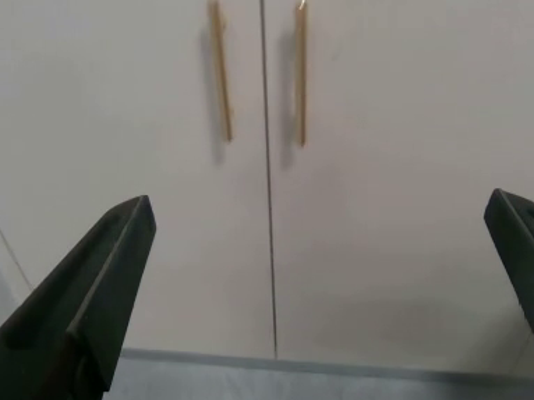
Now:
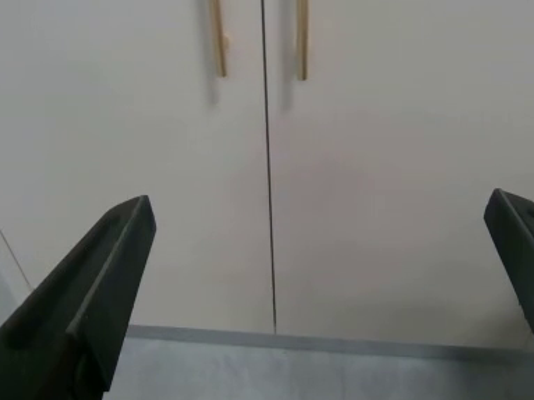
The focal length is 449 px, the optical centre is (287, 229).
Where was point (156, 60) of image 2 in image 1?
[167, 121]
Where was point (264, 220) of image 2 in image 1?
[266, 259]
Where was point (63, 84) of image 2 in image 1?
[80, 140]
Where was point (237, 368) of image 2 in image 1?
[241, 389]
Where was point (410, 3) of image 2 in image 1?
[399, 76]
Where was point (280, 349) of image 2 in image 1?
[281, 370]
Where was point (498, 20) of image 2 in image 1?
[480, 90]
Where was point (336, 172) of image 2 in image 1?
[333, 218]
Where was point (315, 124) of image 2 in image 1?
[313, 177]
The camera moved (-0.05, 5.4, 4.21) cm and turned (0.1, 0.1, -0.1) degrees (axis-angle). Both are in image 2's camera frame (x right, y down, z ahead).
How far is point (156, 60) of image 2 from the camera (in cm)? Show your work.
Match in image 1: (167, 121)
Lens distortion: small
With the camera's turn undone = (167, 121) rotated by (-0.1, -0.1, 0.1) degrees = (166, 122)
Shift in y = 122 - 60 = 62 px
Pixels from centre = 122 - 229 = -107 px
Depth = (focal length · move down - pixels from centre · move ahead) / shift = (449 · 5.4 - (-107) · 4.21) / 62 = (2424.6 - (-450.47)) / 62 = 2875.07 / 62 = 46.4 cm
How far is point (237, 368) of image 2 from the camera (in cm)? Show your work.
Match in image 1: (241, 389)
Lens distortion: small
With the camera's turn undone = (241, 389) rotated by (-0.1, -0.1, 0.1) degrees = (240, 390)
Shift in y = 390 - 368 = 22 px
Pixels from centre = 390 - 229 = 161 px
Depth = (focal length · move down - pixels from centre · move ahead) / shift = (449 · 5.4 - 161 · 4.21) / 22 = (2424.6 - 677.81) / 22 = 1746.79 / 22 = 79.4 cm
